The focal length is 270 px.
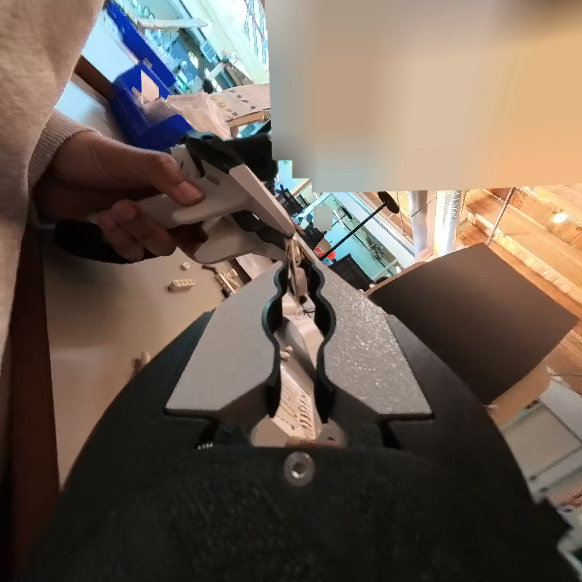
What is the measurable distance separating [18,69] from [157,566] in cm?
19.6

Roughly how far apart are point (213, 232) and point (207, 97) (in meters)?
0.507

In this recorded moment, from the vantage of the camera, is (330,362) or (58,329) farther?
(58,329)

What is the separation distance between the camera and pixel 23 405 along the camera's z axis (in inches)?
5.05

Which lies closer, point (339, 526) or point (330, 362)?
point (339, 526)

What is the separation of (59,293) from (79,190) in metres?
0.073

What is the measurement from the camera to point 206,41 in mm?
4587

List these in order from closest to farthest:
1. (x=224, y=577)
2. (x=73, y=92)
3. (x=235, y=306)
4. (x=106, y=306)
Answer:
(x=224, y=577) → (x=235, y=306) → (x=106, y=306) → (x=73, y=92)

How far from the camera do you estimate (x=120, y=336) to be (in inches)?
7.51

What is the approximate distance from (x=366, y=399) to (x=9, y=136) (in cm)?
19.1

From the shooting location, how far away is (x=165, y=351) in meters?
0.081

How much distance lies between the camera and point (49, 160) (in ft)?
0.563

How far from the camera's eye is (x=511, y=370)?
495 millimetres

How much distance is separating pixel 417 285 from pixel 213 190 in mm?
543

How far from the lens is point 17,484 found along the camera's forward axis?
112 mm

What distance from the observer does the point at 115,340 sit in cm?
18.5

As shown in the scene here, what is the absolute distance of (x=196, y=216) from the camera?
0.547 ft

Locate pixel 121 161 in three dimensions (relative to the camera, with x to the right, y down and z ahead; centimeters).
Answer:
(-11.2, -8.6, 17.9)

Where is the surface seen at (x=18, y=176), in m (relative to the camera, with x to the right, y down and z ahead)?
(-0.141, -0.060, 0.143)

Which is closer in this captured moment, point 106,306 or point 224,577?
point 224,577

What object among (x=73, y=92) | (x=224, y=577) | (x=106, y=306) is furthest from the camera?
(x=73, y=92)

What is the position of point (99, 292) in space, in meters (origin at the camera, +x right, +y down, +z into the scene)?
(-0.140, 0.001, 0.202)

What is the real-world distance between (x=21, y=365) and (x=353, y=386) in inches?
6.44
